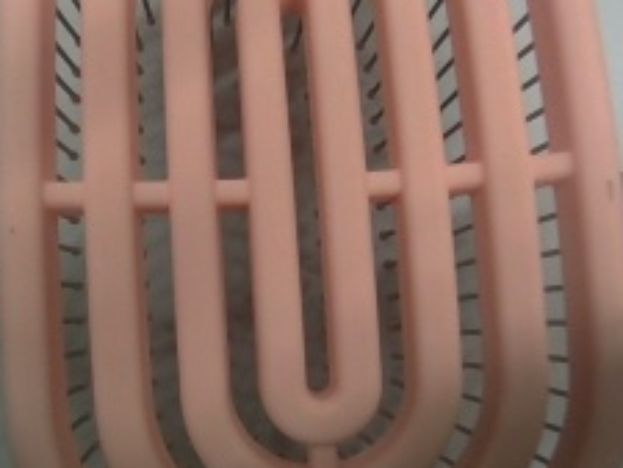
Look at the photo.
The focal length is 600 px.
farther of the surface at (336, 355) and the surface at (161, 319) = The surface at (161, 319)
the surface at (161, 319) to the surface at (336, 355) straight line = 1.6 in
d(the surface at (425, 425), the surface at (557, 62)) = 1.9 in
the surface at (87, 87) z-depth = 2.8 in
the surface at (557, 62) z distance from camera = 3.0 in
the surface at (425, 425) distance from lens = 3.0 in
